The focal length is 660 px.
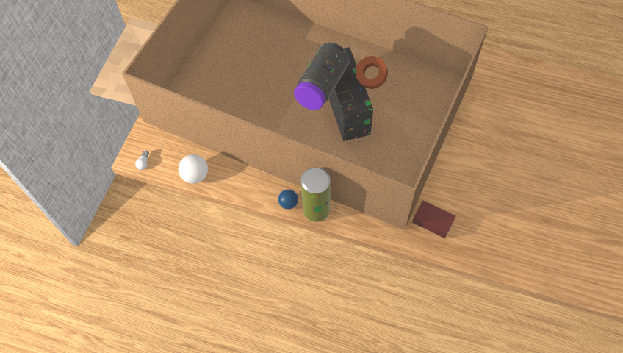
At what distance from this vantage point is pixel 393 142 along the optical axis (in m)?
1.369

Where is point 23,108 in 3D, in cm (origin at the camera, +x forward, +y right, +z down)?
(154.5, -67.9, -16.0)

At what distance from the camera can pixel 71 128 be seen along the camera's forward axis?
5.815 ft

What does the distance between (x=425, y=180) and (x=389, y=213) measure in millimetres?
101

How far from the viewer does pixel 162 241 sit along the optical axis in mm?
1989

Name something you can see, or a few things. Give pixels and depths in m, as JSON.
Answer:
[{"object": "can", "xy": [316, 194], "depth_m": 1.179}]

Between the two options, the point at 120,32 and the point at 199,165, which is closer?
the point at 199,165

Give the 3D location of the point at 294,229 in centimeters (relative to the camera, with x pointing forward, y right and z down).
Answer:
(199.8, -5.0, 16.2)

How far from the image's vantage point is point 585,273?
1.230m

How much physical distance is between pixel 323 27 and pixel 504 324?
3.205 feet

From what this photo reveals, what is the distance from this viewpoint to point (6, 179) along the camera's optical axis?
2.101 metres

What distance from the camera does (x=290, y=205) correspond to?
1.278 meters

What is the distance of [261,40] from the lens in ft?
4.929

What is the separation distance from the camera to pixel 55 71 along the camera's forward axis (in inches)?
64.17

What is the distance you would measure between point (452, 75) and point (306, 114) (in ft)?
1.103

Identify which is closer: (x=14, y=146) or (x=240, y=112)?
(x=240, y=112)

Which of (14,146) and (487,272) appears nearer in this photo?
(487,272)

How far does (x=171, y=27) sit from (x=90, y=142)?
0.669 m
